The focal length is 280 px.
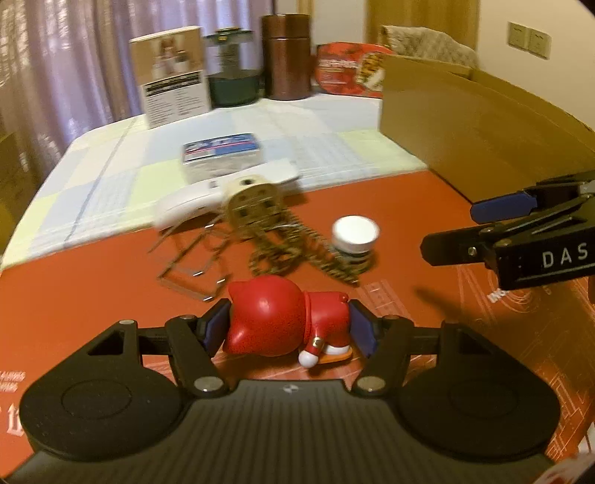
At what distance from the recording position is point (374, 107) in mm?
504

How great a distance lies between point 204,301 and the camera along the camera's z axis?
18.8 centimetres

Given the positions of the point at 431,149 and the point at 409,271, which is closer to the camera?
the point at 409,271

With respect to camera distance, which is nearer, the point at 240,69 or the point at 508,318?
the point at 508,318

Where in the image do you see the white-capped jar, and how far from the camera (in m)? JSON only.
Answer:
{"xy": [355, 234], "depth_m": 0.188}

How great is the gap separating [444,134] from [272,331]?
288 mm

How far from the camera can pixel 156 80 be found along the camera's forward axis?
0.403 metres

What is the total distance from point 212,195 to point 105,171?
0.800ft

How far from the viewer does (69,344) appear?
0.151 metres

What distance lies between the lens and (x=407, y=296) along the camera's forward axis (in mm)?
185

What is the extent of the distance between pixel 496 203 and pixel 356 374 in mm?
153

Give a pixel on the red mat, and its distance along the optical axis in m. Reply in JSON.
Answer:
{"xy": [93, 298], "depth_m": 0.185}

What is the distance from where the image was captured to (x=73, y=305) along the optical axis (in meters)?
0.178

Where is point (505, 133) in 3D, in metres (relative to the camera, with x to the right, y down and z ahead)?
(0.198, -0.096, 0.187)

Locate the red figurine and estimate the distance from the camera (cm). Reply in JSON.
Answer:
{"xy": [283, 320], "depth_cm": 12.7}

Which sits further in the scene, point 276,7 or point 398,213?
point 276,7

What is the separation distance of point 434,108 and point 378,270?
214mm

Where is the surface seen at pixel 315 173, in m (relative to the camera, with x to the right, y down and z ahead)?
(0.028, -0.071, 0.308)

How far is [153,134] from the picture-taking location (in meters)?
0.431

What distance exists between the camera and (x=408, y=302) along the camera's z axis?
0.182 m
